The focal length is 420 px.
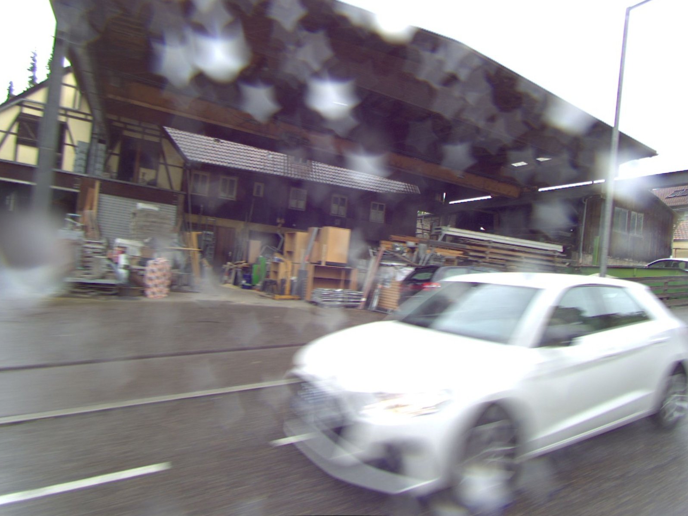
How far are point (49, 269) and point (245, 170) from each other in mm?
15934

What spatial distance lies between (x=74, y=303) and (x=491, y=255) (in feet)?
43.5

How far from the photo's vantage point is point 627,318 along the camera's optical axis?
3.71 m

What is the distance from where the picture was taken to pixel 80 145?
61.5ft

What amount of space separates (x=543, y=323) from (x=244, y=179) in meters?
23.0

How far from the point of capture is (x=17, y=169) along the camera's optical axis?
58.4ft

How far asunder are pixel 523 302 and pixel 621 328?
1717 mm

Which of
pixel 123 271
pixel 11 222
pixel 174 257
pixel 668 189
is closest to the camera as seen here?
pixel 123 271

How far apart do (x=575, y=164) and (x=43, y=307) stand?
22703 mm

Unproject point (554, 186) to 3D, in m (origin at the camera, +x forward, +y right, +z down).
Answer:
(22.00, 10.87, -3.56)

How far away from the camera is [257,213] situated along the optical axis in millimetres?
24881

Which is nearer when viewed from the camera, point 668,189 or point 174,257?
point 174,257

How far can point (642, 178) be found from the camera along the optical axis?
17705mm

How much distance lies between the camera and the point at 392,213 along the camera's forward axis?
27480 mm

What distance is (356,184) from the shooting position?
2617 cm

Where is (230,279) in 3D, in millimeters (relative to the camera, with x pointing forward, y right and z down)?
(17722, -4793, 858)

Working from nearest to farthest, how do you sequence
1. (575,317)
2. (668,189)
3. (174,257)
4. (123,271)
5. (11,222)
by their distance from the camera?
(575,317)
(123,271)
(174,257)
(11,222)
(668,189)

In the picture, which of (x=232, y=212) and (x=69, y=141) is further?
(x=232, y=212)

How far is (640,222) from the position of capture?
23261 mm

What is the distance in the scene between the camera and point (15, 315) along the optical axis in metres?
6.79

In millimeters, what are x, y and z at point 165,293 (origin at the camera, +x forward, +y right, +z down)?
(10997, -4661, 880)

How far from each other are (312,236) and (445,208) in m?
17.2

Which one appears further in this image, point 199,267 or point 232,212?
point 232,212
